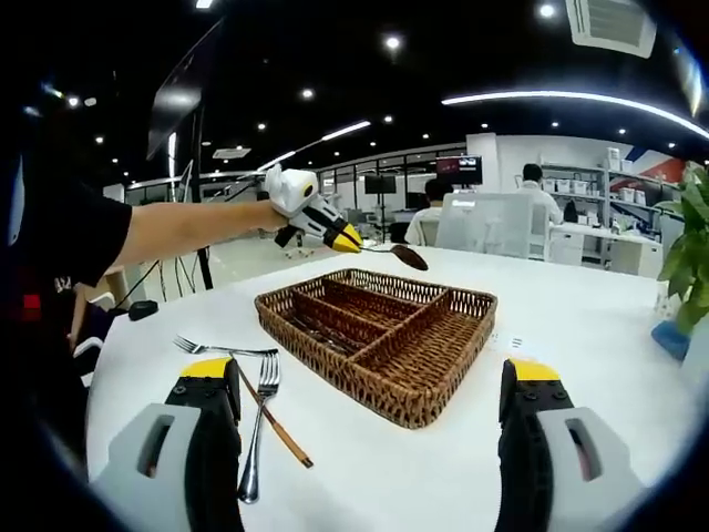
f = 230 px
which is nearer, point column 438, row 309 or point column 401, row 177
point column 438, row 309
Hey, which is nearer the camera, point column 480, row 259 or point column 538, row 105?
point column 480, row 259
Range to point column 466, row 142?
4.73 meters
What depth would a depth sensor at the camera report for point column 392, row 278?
0.48 meters
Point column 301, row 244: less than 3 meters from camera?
no
